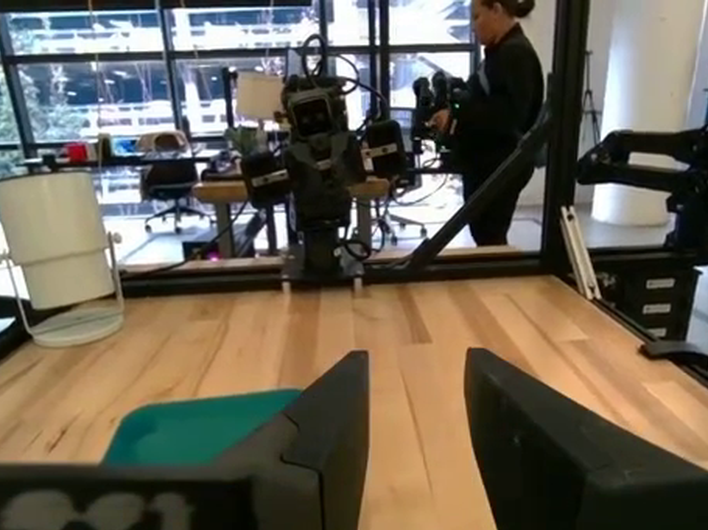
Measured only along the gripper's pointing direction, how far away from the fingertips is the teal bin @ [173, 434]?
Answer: about 8 inches
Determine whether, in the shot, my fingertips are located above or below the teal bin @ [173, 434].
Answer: above
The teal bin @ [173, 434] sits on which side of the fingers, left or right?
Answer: left
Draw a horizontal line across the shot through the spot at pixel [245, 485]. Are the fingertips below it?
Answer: no
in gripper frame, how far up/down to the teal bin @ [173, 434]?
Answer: 6 inches down
